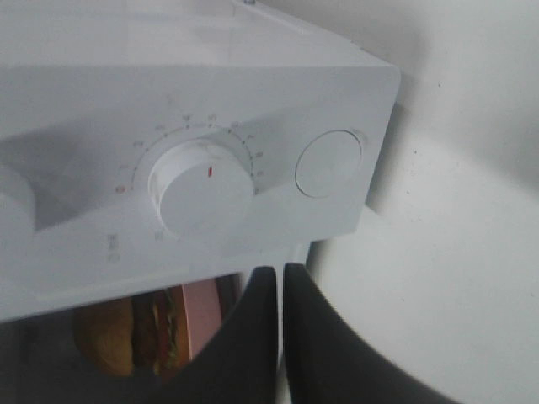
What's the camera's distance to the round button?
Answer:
7.6 inches
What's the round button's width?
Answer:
1.4 inches
